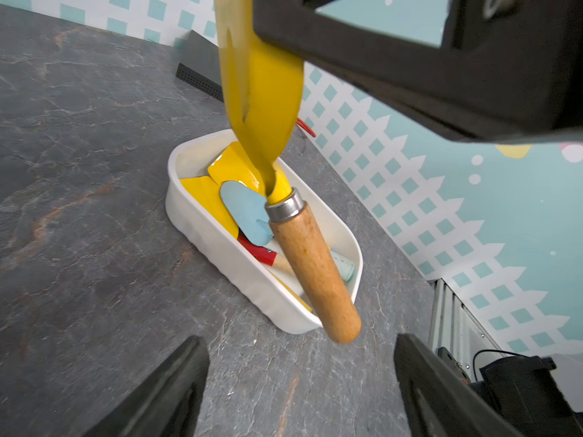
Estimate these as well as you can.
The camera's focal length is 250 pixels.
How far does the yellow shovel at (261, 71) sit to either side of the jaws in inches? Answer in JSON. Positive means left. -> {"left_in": 0.5}
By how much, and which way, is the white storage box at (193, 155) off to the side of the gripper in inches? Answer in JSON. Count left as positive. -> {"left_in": 4.6}
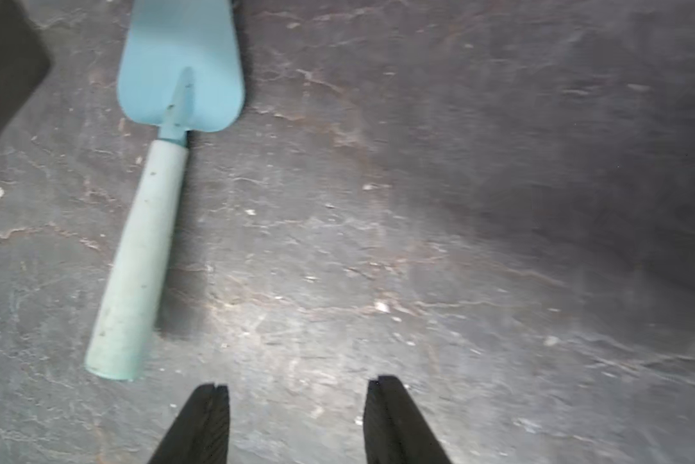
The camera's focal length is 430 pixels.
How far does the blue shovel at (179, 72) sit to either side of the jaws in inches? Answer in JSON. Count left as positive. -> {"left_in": 2.4}
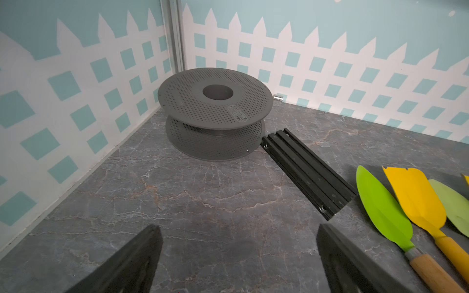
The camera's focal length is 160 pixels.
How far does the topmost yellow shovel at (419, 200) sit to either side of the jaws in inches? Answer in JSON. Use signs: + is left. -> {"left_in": -10.8}
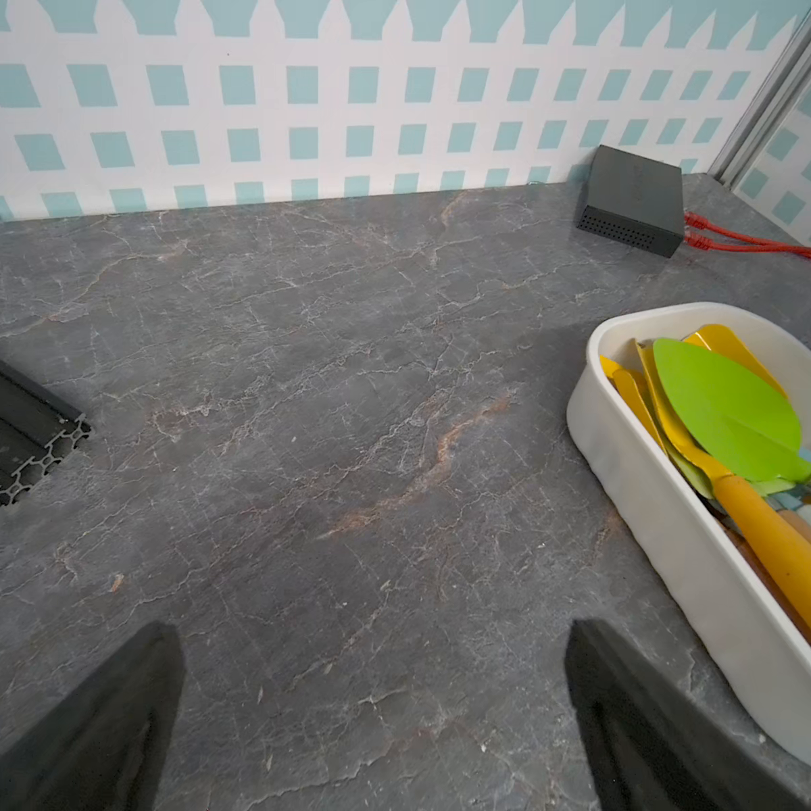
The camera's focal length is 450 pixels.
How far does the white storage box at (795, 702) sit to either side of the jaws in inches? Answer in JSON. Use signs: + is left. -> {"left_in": -7.5}
